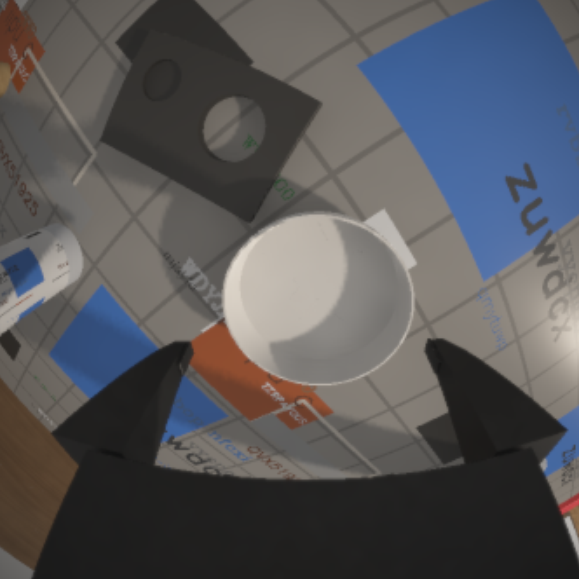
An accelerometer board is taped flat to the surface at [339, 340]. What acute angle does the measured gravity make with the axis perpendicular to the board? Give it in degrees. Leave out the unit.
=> 0
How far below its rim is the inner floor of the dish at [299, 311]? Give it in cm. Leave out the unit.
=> 1.9
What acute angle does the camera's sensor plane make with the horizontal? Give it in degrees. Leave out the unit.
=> 26
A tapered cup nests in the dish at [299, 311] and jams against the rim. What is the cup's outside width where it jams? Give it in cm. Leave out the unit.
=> 9.1
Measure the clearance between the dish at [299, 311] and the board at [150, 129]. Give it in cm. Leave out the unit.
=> 0.7
